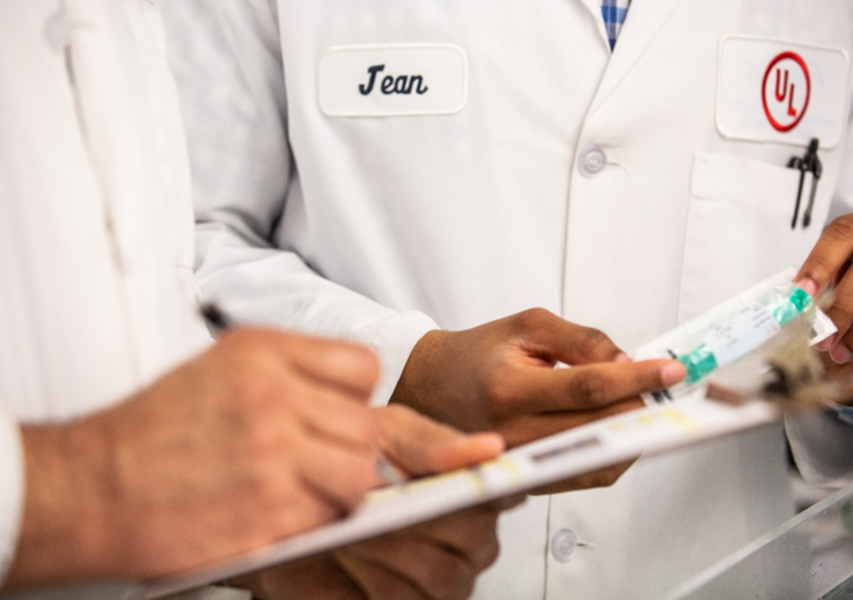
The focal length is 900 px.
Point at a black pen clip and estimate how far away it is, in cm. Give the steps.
Pixel: (816, 175)
Edges: (803, 227), (813, 138)
Size in the image = sqrt((813 - 803)^2 + (227 - 138)^2) = 90 px
Physical size: about 6.4 cm
Distance from the camera = focal length * physical size / size in the image = 900 * 6.4 / 90 = 64.0 cm
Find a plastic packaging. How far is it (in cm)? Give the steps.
Pixel: (735, 332)
Edges: (647, 396), (809, 298)
Size in the image = sqrt((809 - 647)^2 + (396 - 298)^2) = 189 px
Physical size: about 9.8 cm
Distance from the camera = focal length * physical size / size in the image = 900 * 9.8 / 189 = 46.7 cm
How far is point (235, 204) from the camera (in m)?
0.634
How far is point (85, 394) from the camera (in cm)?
41.8
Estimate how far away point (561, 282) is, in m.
0.613
